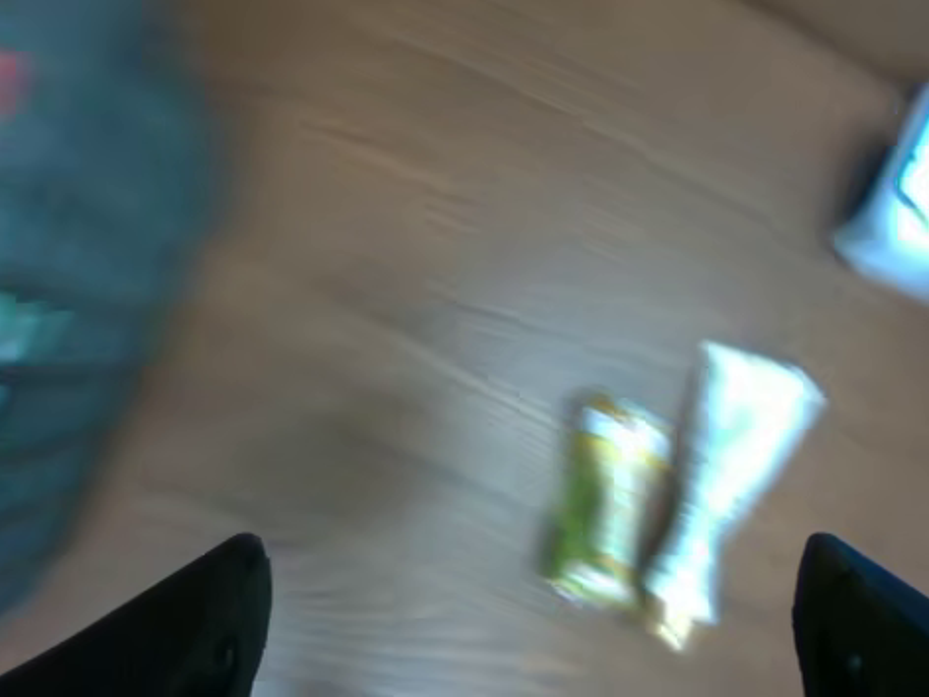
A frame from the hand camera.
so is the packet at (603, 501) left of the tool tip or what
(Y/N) N
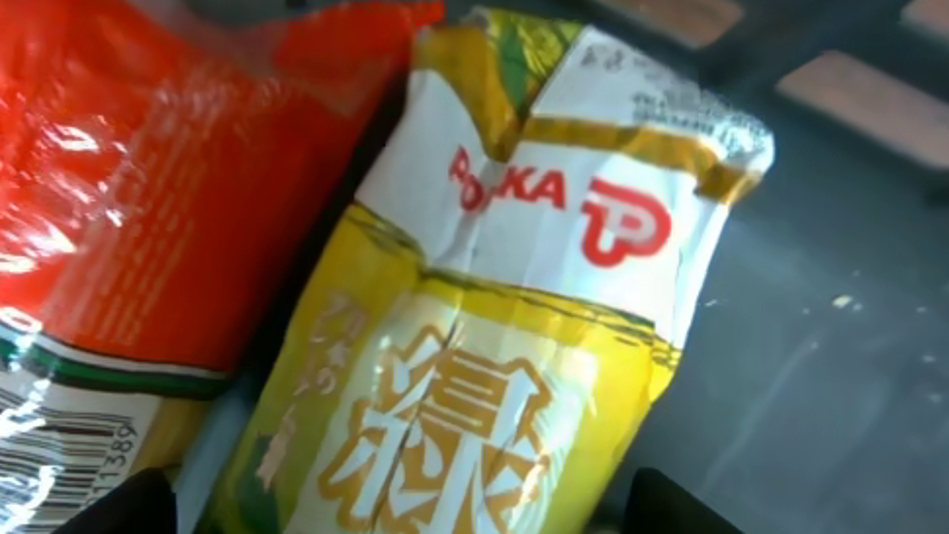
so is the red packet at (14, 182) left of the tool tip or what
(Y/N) Y
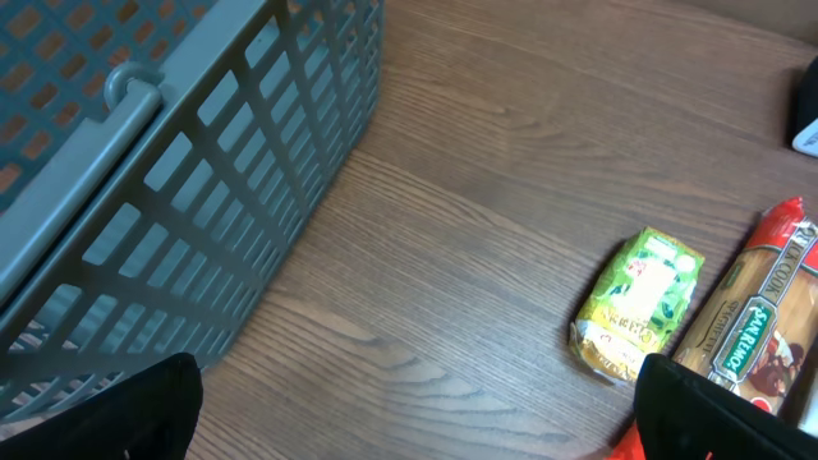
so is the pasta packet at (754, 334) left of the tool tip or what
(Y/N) N
